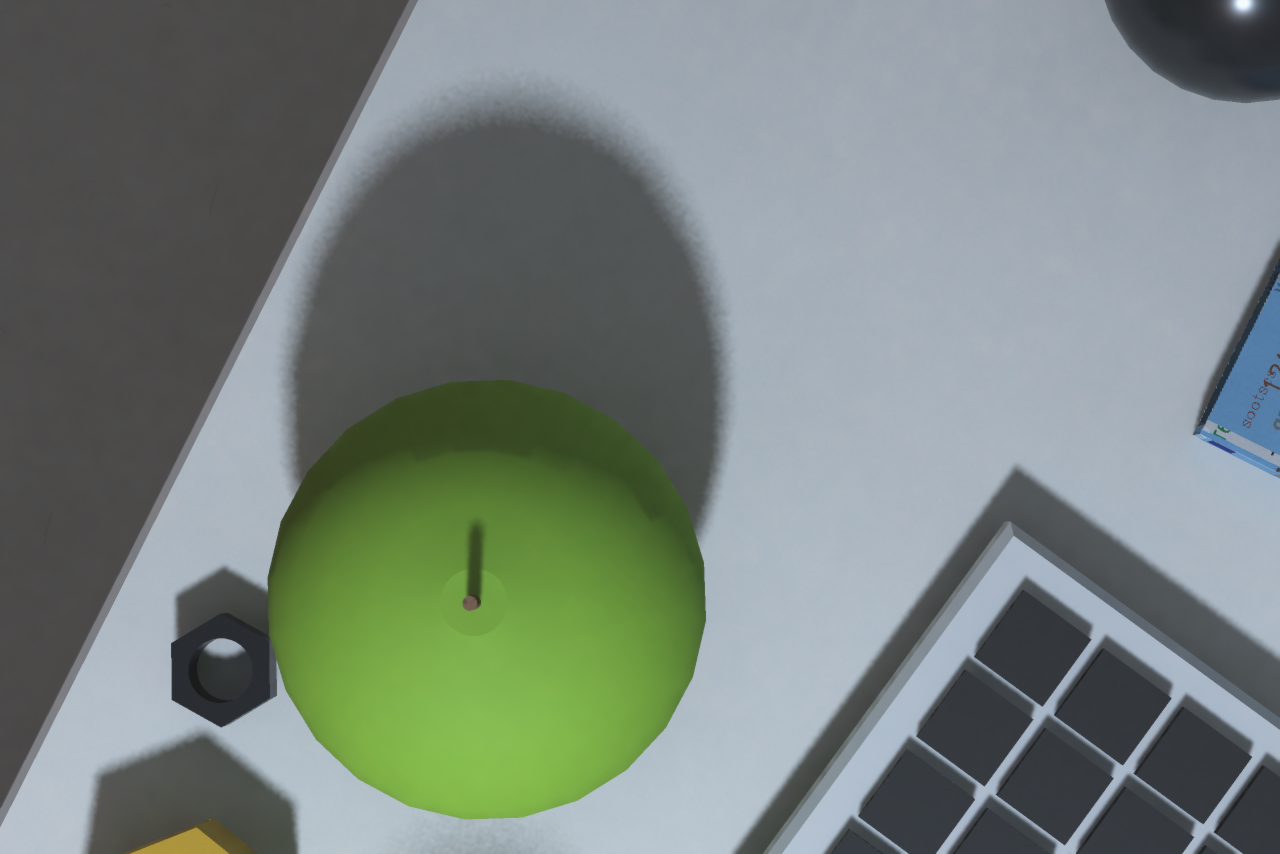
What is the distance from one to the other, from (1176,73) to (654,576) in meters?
0.139

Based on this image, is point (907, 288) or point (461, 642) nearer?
point (461, 642)

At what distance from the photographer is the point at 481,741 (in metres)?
0.511

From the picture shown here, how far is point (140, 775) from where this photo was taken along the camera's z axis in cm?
58.0

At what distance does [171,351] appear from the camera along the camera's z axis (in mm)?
1351

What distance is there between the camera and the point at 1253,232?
22.89 inches

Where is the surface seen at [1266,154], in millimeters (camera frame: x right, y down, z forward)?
(125, -54, 582)

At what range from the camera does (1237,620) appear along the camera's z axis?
0.578 meters

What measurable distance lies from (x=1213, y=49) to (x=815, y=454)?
0.112m

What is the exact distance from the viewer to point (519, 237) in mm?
583

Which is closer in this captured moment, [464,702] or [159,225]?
[464,702]

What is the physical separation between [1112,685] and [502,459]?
132 mm

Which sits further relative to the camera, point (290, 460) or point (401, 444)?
point (290, 460)

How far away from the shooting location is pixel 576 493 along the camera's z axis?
51.3 centimetres

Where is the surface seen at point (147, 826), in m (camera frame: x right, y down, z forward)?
(-0.098, 0.079, 0.580)

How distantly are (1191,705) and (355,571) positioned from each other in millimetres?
167

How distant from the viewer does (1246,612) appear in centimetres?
57.8

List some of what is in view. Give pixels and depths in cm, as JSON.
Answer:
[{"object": "nut", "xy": [192, 686], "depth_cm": 57.1}]
